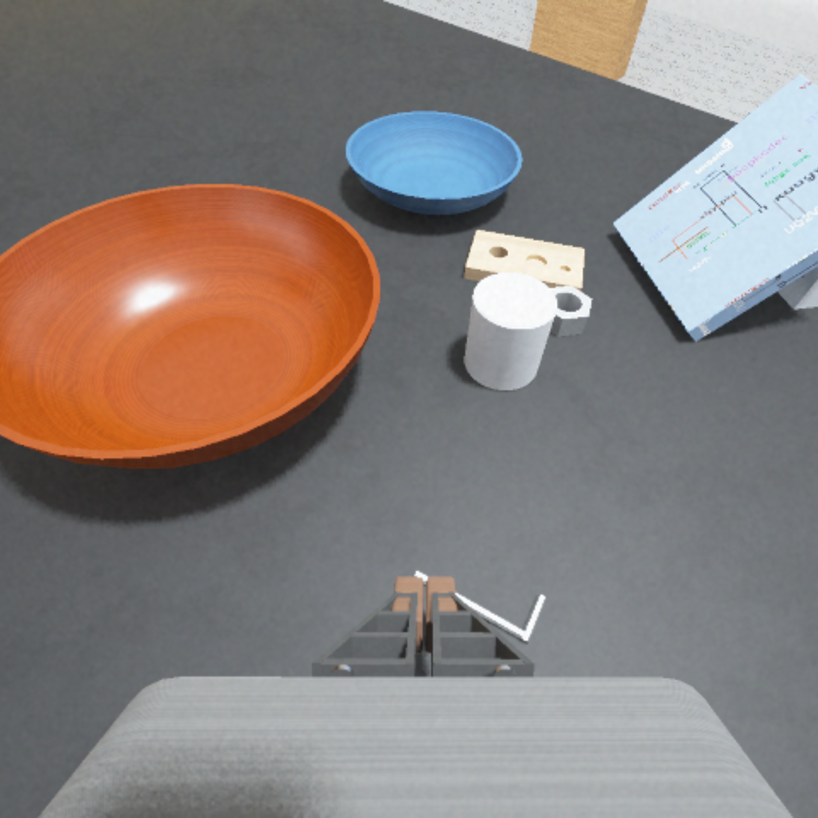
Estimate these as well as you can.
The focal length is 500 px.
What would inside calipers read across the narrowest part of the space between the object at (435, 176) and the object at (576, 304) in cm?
8.0
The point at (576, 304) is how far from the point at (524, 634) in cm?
18.3
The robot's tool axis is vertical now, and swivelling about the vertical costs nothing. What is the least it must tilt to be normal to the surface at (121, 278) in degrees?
47
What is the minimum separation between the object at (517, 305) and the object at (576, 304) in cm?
2.0
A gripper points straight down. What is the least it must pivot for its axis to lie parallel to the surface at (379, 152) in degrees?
47
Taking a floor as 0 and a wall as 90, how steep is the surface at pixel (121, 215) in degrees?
74
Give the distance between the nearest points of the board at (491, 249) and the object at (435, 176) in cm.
1.5
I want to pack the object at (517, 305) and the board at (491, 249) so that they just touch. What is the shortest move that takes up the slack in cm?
4.4
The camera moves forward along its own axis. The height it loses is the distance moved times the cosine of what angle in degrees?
37
